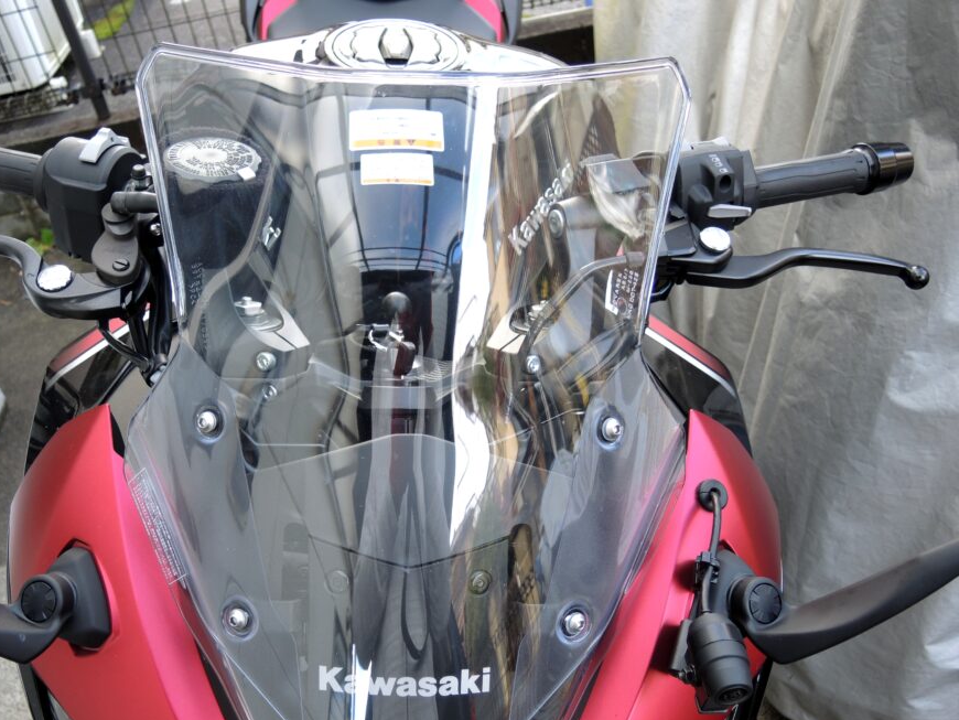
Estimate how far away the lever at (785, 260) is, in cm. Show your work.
Edge pixels: (686, 273), (929, 274)
Real span ≈ 17.7 cm
Apparent span = √((929 - 686)² + (274 - 273)²) = 243 px
Focal length ≈ 910 px
Distance from the camera = focal length × real span / apparent span = 910 × 17.7 / 243 = 66.3 cm
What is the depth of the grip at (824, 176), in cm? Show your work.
Edge pixels: (754, 195), (913, 157)
Real span ≈ 12.7 cm
Apparent span = √((913 - 754)² + (195 - 157)²) = 163 px
Distance from the camera = focal length × real span / apparent span = 910 × 12.7 / 163 = 70.9 cm
